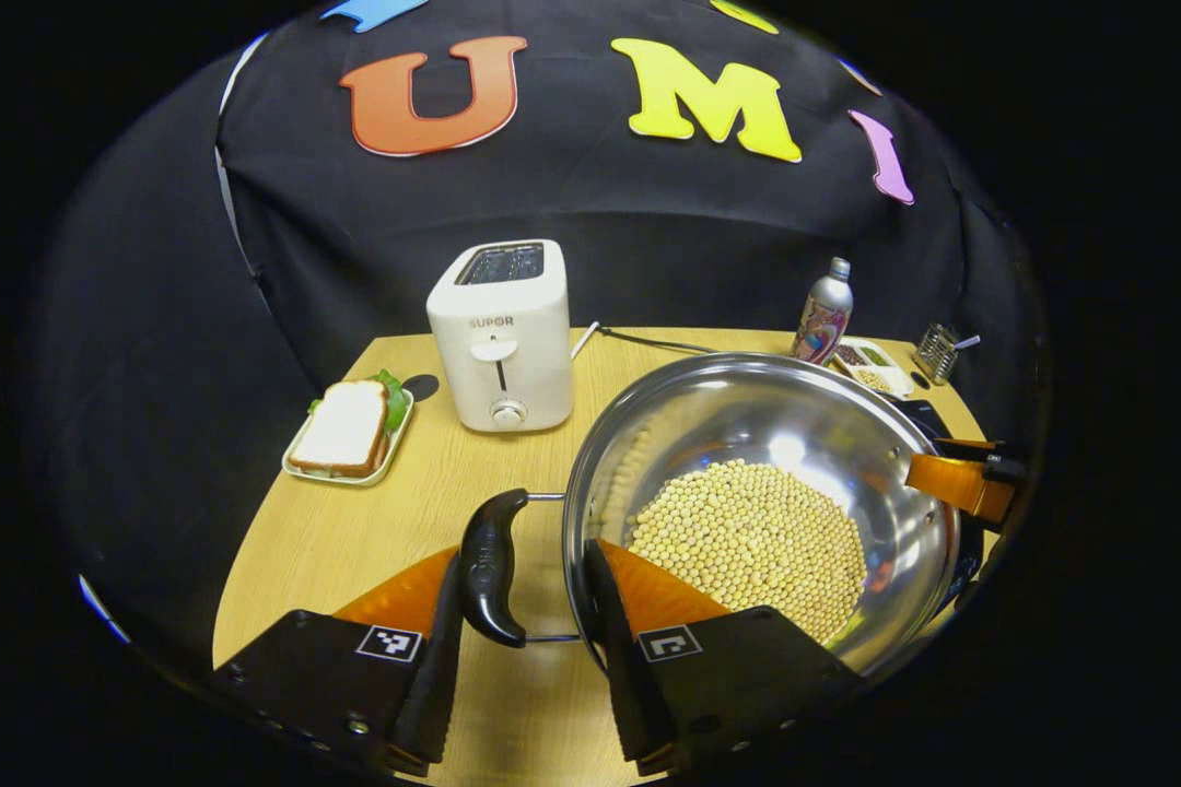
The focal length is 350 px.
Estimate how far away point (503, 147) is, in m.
0.396
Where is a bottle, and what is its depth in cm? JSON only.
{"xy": [827, 313], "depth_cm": 29.7}
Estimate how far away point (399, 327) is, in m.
0.588
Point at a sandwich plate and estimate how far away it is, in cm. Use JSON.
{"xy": [394, 435], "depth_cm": 34.2}
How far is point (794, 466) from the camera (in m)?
0.213
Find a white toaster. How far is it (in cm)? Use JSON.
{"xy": [495, 304], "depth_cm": 25.8}
